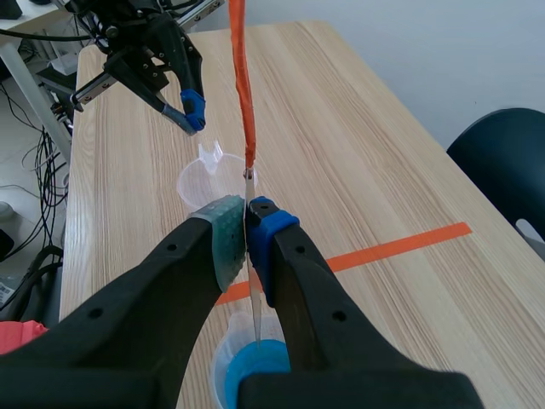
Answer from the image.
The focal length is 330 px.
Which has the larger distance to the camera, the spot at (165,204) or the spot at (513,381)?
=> the spot at (165,204)
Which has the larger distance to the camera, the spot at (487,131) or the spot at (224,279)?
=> the spot at (487,131)
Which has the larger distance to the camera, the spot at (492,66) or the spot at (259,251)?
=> the spot at (492,66)
